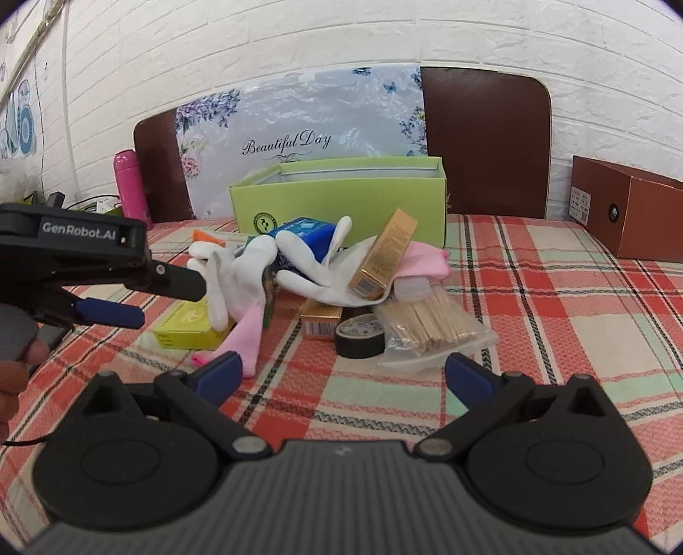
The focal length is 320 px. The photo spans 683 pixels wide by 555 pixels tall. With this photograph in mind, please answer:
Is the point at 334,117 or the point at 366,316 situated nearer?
the point at 366,316

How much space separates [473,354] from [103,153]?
96.0 cm

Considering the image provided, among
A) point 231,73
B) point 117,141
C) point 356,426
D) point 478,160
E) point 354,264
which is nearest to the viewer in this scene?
point 356,426

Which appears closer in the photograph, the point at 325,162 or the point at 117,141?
the point at 325,162

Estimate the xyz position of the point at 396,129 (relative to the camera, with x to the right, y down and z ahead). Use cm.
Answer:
(8.4, -23.3, 45.7)

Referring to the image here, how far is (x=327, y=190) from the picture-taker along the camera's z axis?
0.362m

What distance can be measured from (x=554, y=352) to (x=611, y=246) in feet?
0.788

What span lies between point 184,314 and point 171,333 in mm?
26

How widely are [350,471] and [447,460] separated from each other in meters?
0.020

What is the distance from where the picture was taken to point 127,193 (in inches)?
22.51

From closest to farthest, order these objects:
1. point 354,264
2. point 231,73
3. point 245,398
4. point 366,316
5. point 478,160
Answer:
point 245,398 < point 366,316 < point 354,264 < point 478,160 < point 231,73

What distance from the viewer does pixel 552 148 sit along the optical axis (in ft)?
1.368

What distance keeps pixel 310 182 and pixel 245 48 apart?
1.185 ft

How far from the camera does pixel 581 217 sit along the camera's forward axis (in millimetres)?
394

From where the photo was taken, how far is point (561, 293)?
0.880 feet

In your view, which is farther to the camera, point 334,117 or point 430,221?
point 334,117

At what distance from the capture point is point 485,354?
0.218m

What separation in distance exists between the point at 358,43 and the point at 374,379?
0.504 meters

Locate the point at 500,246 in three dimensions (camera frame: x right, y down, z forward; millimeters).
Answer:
(195, -39, 359)

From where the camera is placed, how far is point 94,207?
2.240 feet

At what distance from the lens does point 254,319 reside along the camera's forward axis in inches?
8.34

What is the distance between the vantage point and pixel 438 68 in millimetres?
396

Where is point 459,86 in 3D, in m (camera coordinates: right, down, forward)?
(0.180, -0.294, 0.400)
